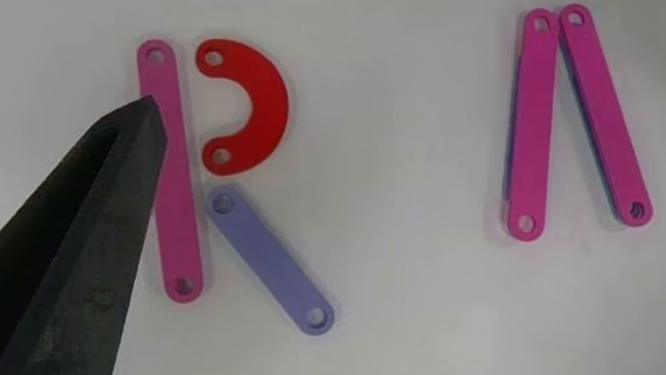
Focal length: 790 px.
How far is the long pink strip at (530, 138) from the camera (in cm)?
45.1
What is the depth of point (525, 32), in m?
0.440
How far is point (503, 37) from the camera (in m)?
0.445
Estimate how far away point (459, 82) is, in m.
0.432
